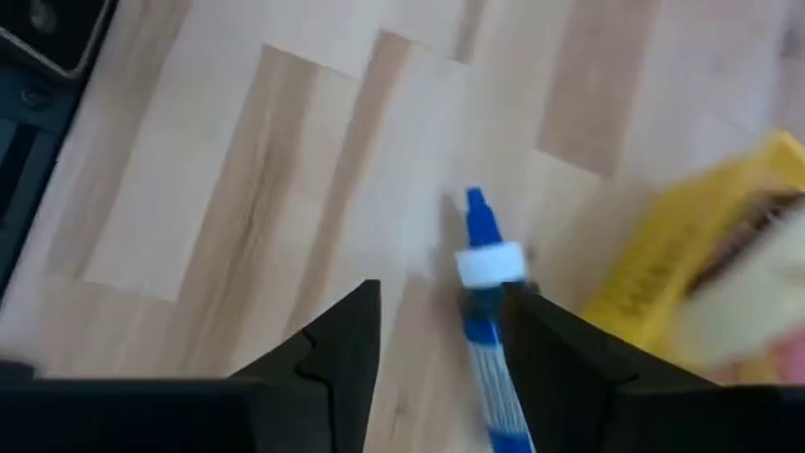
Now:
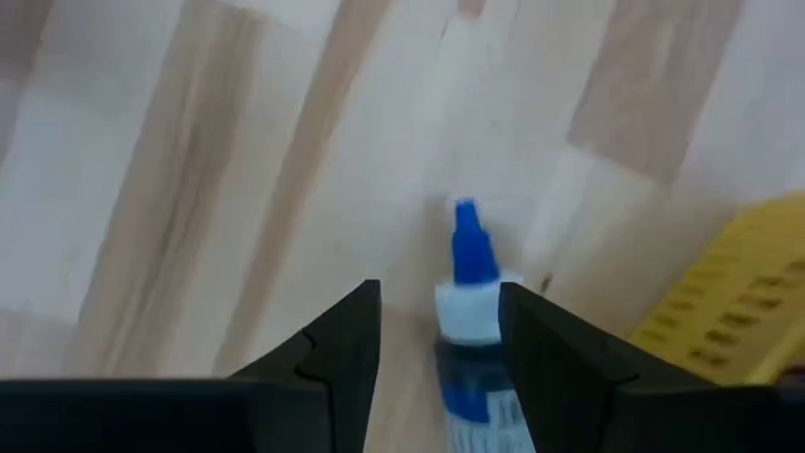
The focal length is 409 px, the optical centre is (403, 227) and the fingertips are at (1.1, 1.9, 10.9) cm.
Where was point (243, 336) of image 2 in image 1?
[306, 310]
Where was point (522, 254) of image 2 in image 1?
[513, 231]
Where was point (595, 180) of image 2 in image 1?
[559, 175]
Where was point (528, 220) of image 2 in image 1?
[516, 205]
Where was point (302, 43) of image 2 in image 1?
[346, 82]
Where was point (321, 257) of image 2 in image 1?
[365, 239]
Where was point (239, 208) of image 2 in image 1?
[303, 205]
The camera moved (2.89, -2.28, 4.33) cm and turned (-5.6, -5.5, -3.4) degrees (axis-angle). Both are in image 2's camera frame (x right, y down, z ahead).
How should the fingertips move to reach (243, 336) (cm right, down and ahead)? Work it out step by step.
Match in image 1: (306, 310)
Lens distortion: small
Corrected for the turn = (306, 310) rotated by (5.6, 5.5, 3.4) degrees = (344, 263)
Shift in x = 344 - 243 = 101 px
Pixels from centre = 344 - 403 = -59 px
Depth = (focal length * move right - pixels from centre * move ahead) / shift = (409 * 2.89 - (-59) * 4.33) / 101 = (1182.01 - (-255.47)) / 101 = 1437.48 / 101 = 14.2 cm
Right of the camera = (x - centre x) * depth / focal length = (243 - 403) * 14.2 / 409 = -5.6 cm
Down from the camera = (y - centre y) * depth / focal length = (336 - 227) * 14.2 / 409 = 3.8 cm
From the fingertips = (right, down, depth) - fingertips = (-5.6, 3.8, 14.2) - (1.1, 1.9, 10.9) = (-6.7, 1.9, 3.3) cm
Between the fingers? no
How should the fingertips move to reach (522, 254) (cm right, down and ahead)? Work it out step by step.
Match in image 1: (513, 231)
Lens distortion: small
Corrected for the turn = (513, 231) rotated by (5.6, 5.5, 3.4) degrees = (558, 198)
Shift in y = 198 - 254 = -56 px
Pixels from centre = 198 - 227 = -29 px
Depth = (focal length * move down - pixels from centre * move ahead) / shift = (409 * (-2.28) - (-29) * 4.33) / (-56) = (-932.52 - (-125.57)) / (-56) = -806.95 / (-56) = 14.4 cm
Right of the camera = (x - centre x) * depth / focal length = (522 - 403) * 14.4 / 409 = 4.2 cm
Down from the camera = (y - centre y) * depth / focal length = (254 - 227) * 14.4 / 409 = 1.0 cm
From the fingertips = (right, down, depth) - fingertips = (4.2, 1.0, 14.4) - (1.1, 1.9, 10.9) = (3.1, -0.9, 3.5) cm
Between the fingers? no
